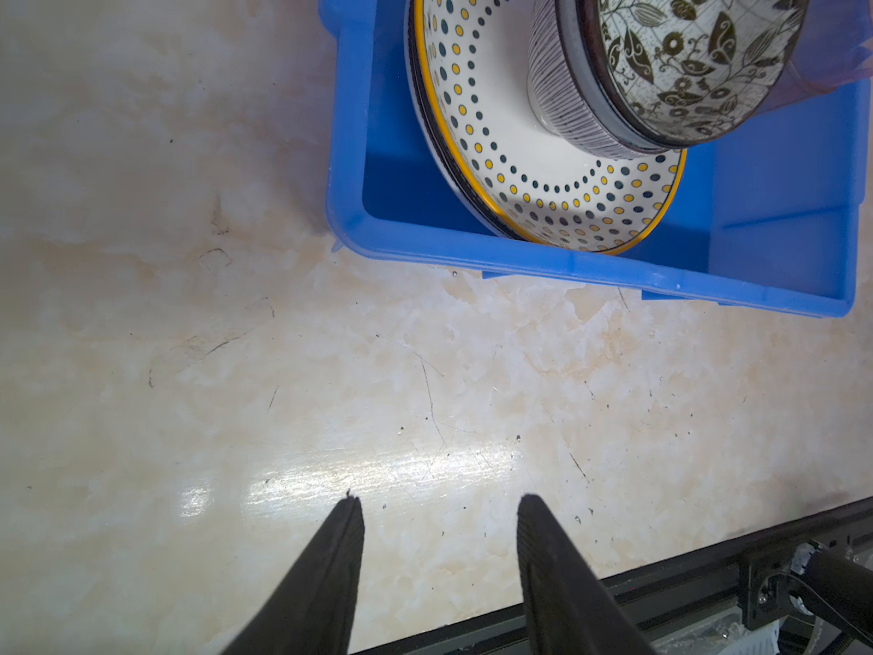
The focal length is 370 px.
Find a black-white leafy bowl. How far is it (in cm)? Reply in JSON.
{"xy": [650, 76], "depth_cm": 20.7}
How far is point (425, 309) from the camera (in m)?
0.25
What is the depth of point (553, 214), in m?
0.23
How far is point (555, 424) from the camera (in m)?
0.29
